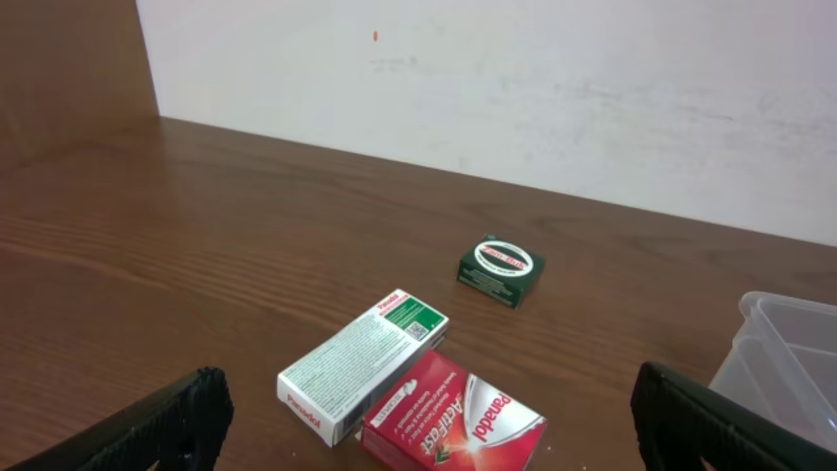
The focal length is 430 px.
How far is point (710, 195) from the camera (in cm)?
55.6
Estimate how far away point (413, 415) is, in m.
0.245
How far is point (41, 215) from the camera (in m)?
0.418
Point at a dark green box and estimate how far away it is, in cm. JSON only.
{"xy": [501, 268], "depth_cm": 38.5}
